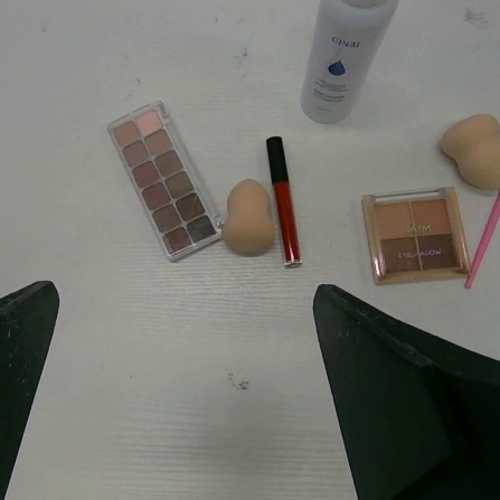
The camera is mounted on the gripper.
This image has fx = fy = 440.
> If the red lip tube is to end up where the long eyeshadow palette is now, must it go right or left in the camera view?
left
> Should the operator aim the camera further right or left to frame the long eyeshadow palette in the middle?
left
